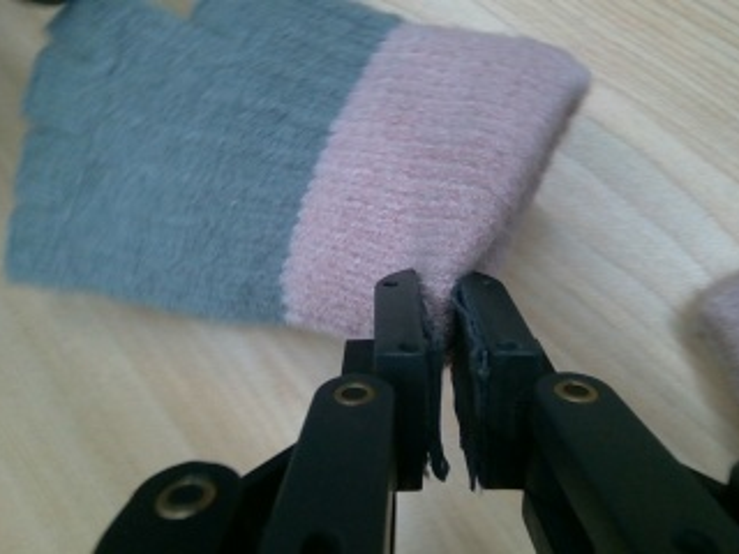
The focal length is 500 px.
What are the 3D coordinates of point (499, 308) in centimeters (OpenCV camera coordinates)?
(2.3, 0.5, 8.6)

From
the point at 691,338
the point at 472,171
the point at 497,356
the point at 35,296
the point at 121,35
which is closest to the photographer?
the point at 497,356

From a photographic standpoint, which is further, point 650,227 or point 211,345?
point 211,345

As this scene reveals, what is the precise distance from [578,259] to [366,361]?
0.089 m

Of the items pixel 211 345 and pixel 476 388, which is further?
pixel 211 345

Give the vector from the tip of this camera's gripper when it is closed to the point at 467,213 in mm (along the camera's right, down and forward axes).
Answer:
(6, -20, -9)

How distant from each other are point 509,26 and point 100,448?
0.198 meters

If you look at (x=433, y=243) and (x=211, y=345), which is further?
(x=211, y=345)

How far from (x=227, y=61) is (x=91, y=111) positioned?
0.148 feet

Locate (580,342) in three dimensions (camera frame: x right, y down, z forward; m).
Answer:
(0.061, 0.019, 0.141)

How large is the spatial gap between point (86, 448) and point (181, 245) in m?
0.081

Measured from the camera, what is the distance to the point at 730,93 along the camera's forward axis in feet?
0.475

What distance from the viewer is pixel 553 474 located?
6.6 centimetres

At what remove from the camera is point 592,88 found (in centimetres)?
15.6

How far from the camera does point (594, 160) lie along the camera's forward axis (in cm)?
15.1

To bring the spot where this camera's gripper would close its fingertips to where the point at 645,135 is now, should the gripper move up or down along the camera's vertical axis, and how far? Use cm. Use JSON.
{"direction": "up", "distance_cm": 5.0}

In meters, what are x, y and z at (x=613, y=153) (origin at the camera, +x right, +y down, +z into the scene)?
(0.075, -0.038, 0.150)

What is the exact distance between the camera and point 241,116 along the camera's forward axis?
153mm

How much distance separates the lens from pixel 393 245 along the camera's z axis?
11.6cm

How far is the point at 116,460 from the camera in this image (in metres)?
0.169

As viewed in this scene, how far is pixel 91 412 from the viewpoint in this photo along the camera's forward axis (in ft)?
0.575

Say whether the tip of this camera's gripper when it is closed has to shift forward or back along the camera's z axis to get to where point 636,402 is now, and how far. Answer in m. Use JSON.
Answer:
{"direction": "forward", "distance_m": 0.023}

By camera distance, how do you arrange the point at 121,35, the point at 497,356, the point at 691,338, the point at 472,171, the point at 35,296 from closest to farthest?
the point at 497,356 → the point at 472,171 → the point at 691,338 → the point at 121,35 → the point at 35,296

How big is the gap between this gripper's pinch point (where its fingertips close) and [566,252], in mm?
59

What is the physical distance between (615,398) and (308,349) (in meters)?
0.108

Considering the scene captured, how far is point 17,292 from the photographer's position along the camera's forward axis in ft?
0.634

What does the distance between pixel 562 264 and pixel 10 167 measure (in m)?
0.213
